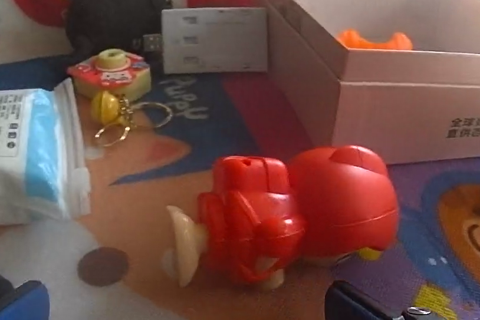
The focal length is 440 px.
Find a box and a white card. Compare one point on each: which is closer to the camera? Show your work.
Box: at (449, 119), depth ≈ 21.3 cm
White card: at (214, 40), depth ≈ 31.3 cm
Depths: 21.3 < 31.3
Closer to the camera: box
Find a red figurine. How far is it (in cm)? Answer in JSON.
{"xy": [296, 219], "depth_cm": 15.4}
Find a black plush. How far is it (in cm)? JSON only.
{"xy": [119, 10], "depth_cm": 31.2}
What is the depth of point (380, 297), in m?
0.164
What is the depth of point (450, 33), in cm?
35.2
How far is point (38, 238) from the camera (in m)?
0.201
